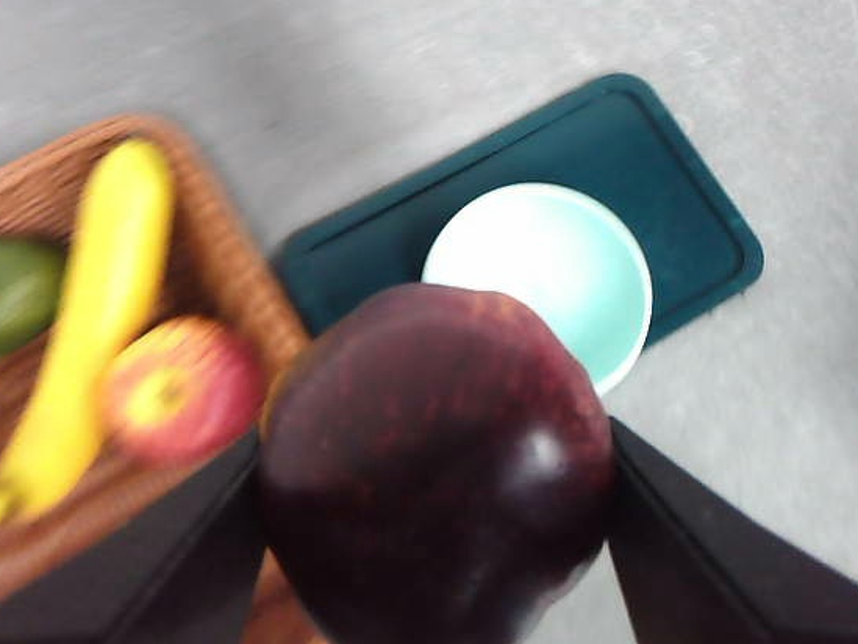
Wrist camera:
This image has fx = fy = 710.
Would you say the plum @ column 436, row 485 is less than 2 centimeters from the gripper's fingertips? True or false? False
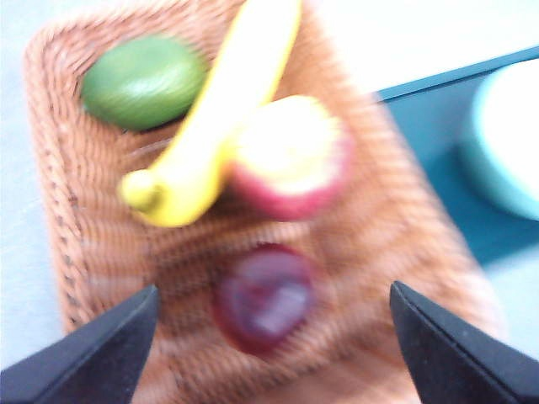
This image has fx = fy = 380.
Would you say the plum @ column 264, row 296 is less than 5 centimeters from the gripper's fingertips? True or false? False
